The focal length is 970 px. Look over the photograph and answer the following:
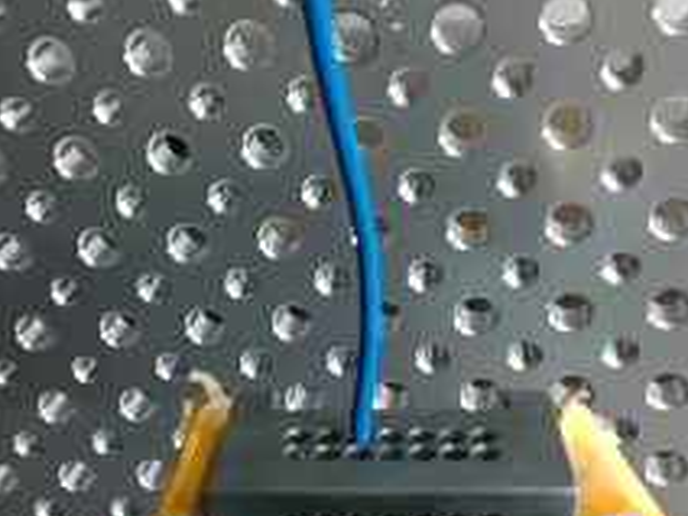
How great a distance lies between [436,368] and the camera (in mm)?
215

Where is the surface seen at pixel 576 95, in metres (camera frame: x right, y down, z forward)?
(0.044, -0.031, 0.186)

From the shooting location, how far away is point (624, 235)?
0.195m

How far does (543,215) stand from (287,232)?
2.15 inches

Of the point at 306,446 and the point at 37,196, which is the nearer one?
the point at 306,446

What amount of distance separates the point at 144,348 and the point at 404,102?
83 mm

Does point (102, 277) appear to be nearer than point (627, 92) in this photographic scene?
No

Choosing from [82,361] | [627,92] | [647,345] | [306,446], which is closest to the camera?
[306,446]

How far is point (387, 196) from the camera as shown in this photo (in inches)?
7.85

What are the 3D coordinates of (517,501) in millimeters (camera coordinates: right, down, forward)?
(20, 28, 109)

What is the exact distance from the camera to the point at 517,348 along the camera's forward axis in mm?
213

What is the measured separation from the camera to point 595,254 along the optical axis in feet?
0.649

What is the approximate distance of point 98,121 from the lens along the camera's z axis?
0.662 ft

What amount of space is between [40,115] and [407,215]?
7.7cm

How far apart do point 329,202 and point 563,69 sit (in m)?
0.053

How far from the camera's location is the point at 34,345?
227mm

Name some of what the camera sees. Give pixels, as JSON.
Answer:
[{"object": "thin blue cable", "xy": [365, 215]}]

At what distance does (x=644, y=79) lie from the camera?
182 millimetres
